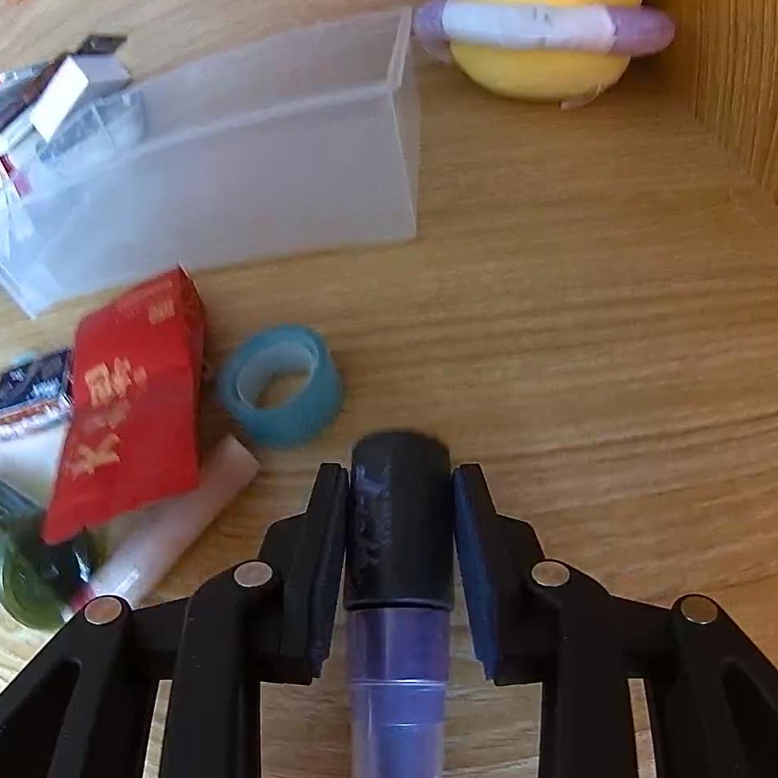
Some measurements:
hey, quick one: if someone slid the black cap at (401, 473) over to the blue tape roll, would it be getting closer to the camera or farther from it?
farther
If the robot picked up the blue tape roll, would it need to carry it left or right to reach the black cap at (401, 473)?
right
With the red packet as the goal, is the required motion of the black cap at (401, 473) to the left or to the right in the image?
left
Compared to the black cap at (401, 473), which way vertically is the blue tape roll in the image, down or up?
up
Please say whether the blue tape roll is narrow enough for gripper fingers that open to 5 cm.
yes
